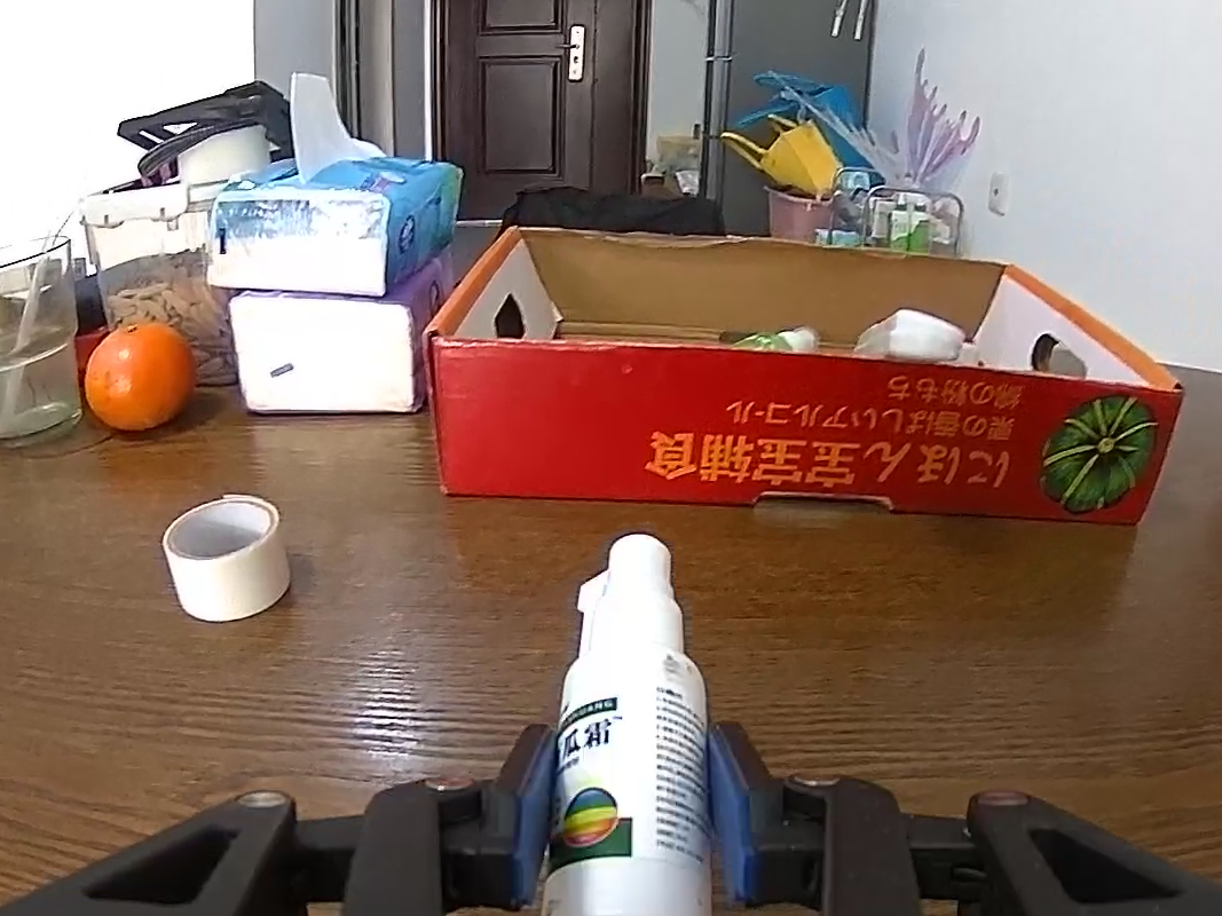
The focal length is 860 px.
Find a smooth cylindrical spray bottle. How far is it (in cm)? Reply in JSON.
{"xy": [627, 779], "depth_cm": 12.6}
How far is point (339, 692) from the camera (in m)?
0.249
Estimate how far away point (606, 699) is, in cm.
13.9
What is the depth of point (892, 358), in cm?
31.5
